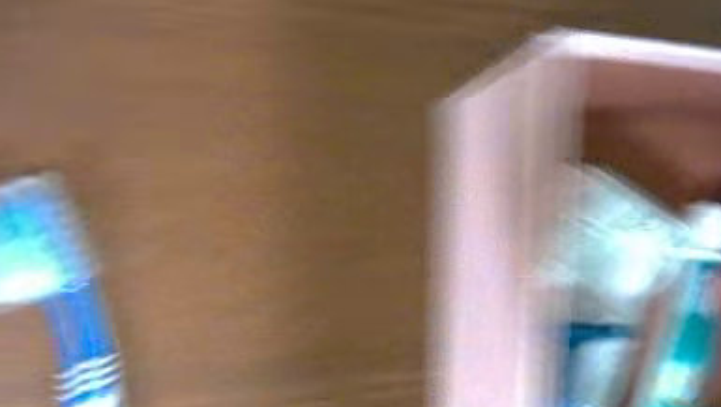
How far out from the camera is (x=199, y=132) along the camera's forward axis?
226 mm

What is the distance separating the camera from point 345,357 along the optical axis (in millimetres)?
229

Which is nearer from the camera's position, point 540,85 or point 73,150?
point 540,85

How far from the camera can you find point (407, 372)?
0.232 meters

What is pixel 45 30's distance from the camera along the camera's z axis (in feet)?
0.725

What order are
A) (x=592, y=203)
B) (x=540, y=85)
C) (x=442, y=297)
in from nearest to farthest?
(x=540, y=85) < (x=592, y=203) < (x=442, y=297)

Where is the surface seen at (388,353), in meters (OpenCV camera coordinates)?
(0.011, 0.058, 0.231)

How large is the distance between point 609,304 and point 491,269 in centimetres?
5.9

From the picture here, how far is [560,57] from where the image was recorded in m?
0.147

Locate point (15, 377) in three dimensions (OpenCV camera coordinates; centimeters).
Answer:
(-11.3, 5.8, 21.5)

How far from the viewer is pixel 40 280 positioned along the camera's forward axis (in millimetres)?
215

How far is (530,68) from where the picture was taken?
162 mm

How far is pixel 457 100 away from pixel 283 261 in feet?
0.291

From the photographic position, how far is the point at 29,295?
21.5 centimetres

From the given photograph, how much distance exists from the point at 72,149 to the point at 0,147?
21 millimetres

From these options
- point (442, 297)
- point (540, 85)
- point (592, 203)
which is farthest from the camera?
point (442, 297)

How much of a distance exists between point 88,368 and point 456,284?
13.0 centimetres

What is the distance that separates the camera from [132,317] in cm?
22.0

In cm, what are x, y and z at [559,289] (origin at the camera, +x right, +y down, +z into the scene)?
(7.0, 3.0, 20.6)

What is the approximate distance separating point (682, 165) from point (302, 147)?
0.161 metres

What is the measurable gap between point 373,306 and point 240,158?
0.072 metres

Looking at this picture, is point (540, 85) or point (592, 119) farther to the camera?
point (592, 119)
